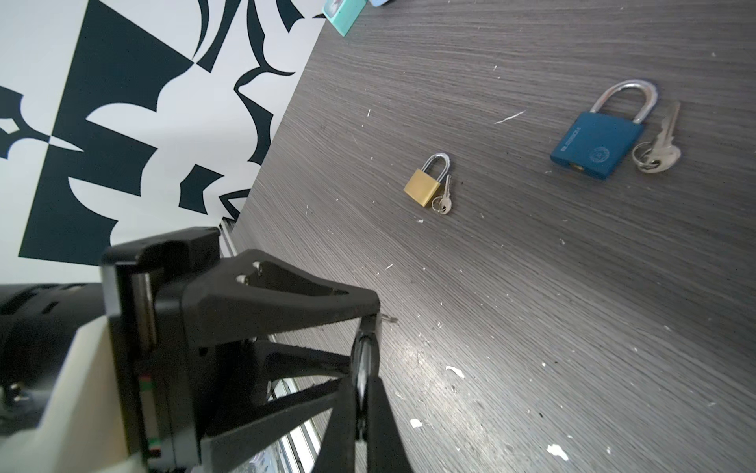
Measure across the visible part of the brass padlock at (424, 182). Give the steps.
Actual size ≈ 5.6 cm
Edges: (413, 199), (445, 153)
Size in pixels = √((445 − 413)² + (199 − 153)²) = 56 px
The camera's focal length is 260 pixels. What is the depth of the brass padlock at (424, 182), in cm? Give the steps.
Depth = focal length × actual size / size in pixels = 260 × 5.6 / 56 = 26.0 cm
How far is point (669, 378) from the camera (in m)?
0.150
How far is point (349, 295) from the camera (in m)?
0.130
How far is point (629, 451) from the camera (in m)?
0.154
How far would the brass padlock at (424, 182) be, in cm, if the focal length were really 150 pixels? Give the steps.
Depth = focal length × actual size / size in pixels = 150 × 5.6 / 56 = 15.0 cm
